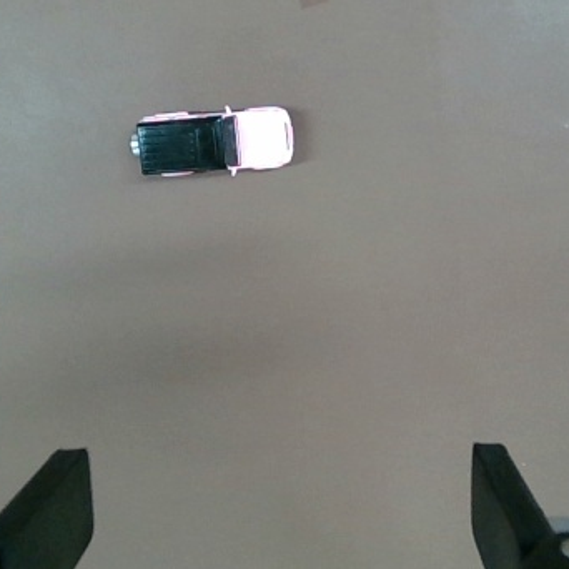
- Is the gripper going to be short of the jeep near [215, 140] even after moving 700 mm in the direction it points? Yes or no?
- No
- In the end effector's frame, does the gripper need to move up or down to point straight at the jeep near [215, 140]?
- Up
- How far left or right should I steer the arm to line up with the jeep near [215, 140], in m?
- Left by 0.081 m
